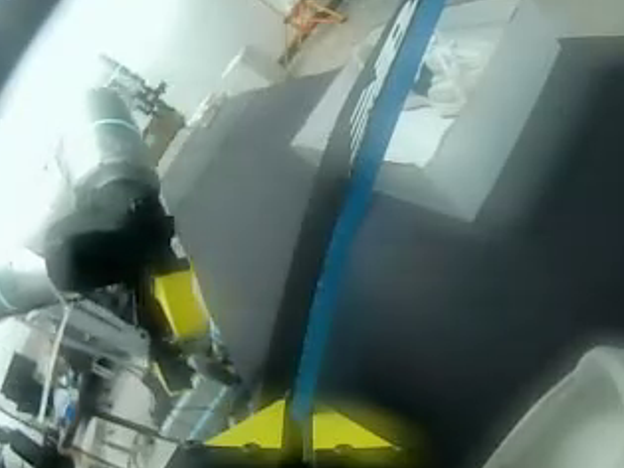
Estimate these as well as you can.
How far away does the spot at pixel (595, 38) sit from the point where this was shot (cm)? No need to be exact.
about 41 cm

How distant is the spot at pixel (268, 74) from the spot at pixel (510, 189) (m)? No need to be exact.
about 4.52 m

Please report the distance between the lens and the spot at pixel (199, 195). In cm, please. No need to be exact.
about 157 cm

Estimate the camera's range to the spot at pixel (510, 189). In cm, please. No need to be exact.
about 43 cm

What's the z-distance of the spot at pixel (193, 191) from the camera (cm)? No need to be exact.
about 169 cm

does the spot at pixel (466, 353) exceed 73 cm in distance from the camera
nope

